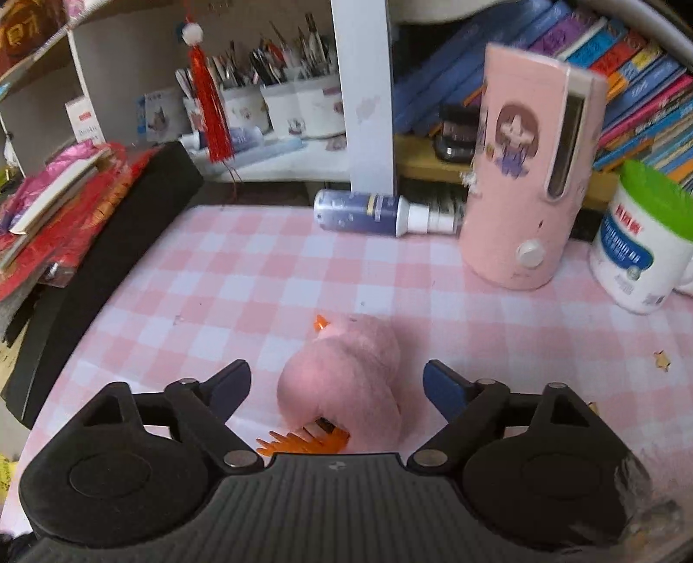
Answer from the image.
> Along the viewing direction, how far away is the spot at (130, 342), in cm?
I'd estimate 21.5 centimetres.
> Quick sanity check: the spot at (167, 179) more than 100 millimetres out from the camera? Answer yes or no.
Yes
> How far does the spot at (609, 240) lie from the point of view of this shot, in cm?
That's 18.4 centimetres.
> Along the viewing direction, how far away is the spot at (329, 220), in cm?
Close to 26.4 centimetres.
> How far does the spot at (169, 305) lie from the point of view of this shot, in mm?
237 millimetres.
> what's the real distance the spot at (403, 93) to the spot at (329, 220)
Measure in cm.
About 15.6 centimetres apart.
